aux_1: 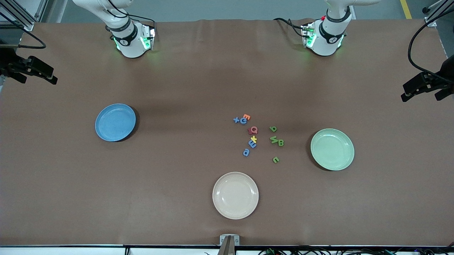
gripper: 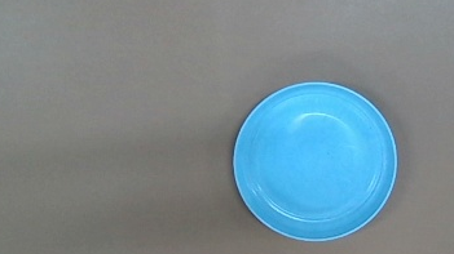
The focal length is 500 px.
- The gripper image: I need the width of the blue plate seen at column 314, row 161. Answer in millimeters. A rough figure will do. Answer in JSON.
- {"result_mm": 199}
